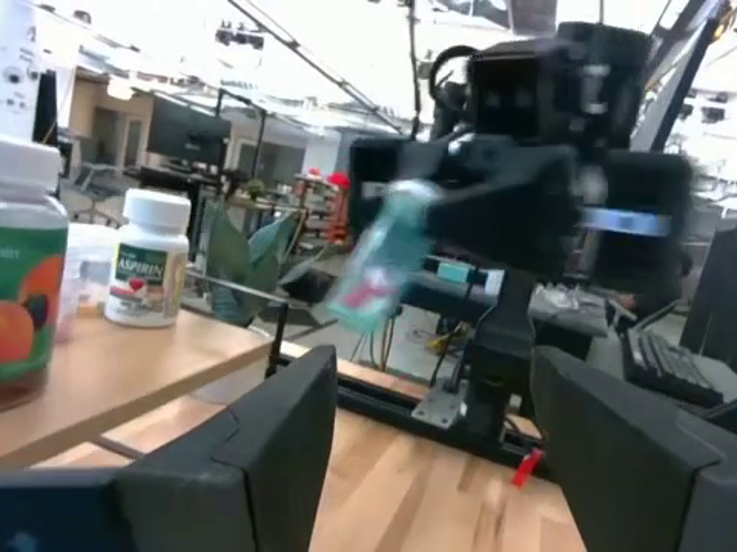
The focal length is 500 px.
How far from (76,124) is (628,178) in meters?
6.167

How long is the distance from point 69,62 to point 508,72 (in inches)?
242.43

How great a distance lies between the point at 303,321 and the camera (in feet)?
12.236

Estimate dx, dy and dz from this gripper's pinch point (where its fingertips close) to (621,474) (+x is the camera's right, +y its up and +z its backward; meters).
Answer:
(0.022, -0.009, 0.038)

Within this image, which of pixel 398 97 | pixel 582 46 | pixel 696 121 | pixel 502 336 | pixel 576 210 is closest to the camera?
pixel 576 210

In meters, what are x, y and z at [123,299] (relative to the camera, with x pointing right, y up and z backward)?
(-0.170, -0.017, -0.352)

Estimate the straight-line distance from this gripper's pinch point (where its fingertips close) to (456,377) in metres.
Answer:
0.586

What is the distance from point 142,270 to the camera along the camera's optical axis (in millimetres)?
348

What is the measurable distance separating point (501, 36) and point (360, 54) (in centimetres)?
143.9

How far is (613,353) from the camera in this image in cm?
95.7

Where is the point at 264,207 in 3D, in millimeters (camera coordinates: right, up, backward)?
(-950, 628, -4639)

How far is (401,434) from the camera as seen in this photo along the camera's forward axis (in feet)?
1.984

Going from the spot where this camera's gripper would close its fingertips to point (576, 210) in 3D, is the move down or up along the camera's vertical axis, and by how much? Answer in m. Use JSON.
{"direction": "up", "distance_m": 0.048}

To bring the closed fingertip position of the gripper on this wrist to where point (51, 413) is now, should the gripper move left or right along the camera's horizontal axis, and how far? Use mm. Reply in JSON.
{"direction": "left", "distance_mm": 157}

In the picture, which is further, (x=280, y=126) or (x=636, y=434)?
(x=280, y=126)

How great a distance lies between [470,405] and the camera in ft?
2.000

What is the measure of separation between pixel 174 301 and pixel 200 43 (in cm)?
562.0

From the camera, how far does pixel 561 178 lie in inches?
8.21

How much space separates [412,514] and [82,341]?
0.313 m

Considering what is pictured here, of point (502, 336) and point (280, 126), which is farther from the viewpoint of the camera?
point (280, 126)

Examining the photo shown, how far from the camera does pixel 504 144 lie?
249mm

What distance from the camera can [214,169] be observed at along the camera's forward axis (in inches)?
157.72

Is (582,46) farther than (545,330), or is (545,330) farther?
(545,330)

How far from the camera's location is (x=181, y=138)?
3836mm

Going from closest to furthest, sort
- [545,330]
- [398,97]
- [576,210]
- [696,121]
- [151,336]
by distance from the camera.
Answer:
[576,210], [151,336], [545,330], [696,121], [398,97]

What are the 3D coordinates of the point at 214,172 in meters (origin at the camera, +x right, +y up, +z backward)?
(-1.223, 0.823, -4.014)

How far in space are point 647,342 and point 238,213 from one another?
4.096 m
